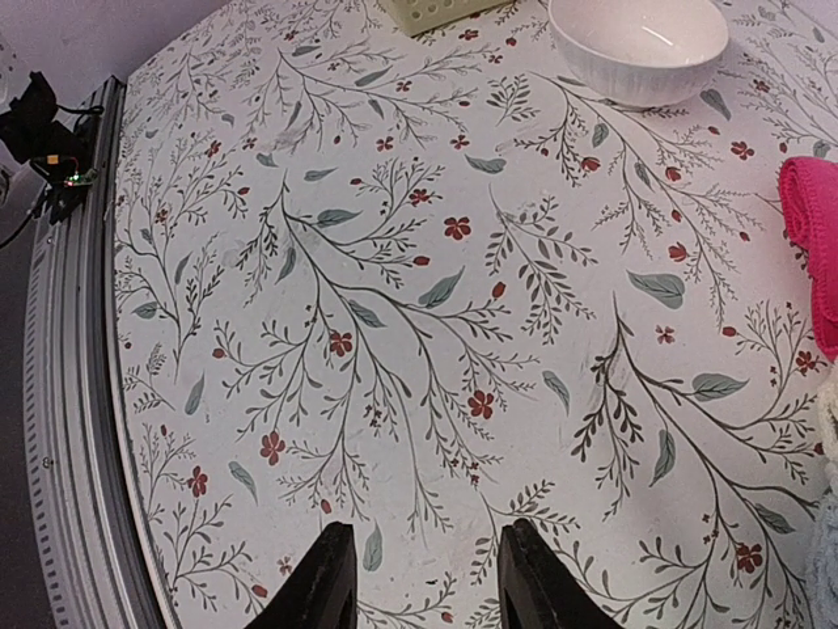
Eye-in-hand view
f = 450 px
In the gripper's frame, where vertically is the pale green plastic basket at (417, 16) compared with the gripper's line of pointing, in m? Round it.
=> up by 0.18 metres
How far ahead of the fingertips, along the gripper's axis, is the pale green plastic basket, in m? Round it.
=> 0.33 metres
